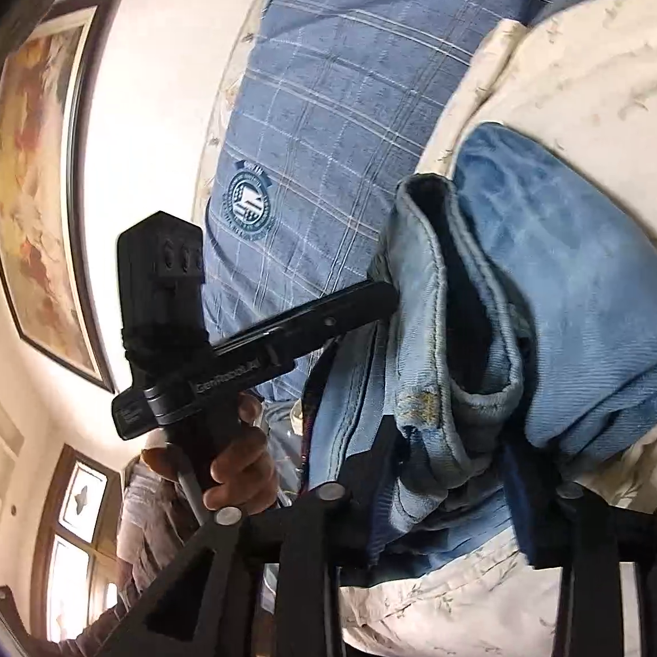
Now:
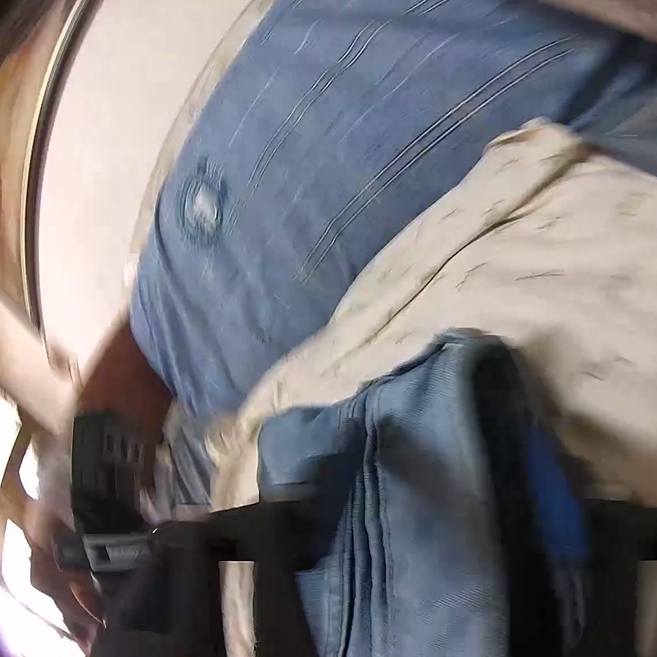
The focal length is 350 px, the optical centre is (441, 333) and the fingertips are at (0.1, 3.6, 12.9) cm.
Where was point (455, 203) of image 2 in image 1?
[454, 100]
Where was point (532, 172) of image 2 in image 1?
[498, 52]
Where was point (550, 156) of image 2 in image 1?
[506, 38]
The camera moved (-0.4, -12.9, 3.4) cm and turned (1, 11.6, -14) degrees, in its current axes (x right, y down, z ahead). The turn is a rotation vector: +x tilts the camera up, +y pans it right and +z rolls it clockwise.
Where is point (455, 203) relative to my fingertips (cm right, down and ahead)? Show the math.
In image 1: (454, 100)
Lens distortion: too large to triangulate
Depth: about 28.9 cm
Right of the camera: about 1.2 cm
Down from the camera: about -11.2 cm
From the fingertips = (right, down, depth) - fingertips = (1.2, -11.2, 28.9) - (0.1, 3.6, 12.9) = (1.1, -14.8, 16.0) cm
Would closing now pinch that exact spot? no
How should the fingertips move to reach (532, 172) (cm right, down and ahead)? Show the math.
In image 1: (498, 52)
Lens distortion: too large to triangulate
Depth: about 23.1 cm
Right of the camera: about 6.6 cm
Down from the camera: about -11.8 cm
From the fingertips = (right, down, depth) - fingertips = (6.6, -11.8, 23.1) - (0.1, 3.6, 12.9) = (6.5, -15.4, 10.2) cm
Would closing now pinch that exact spot? no
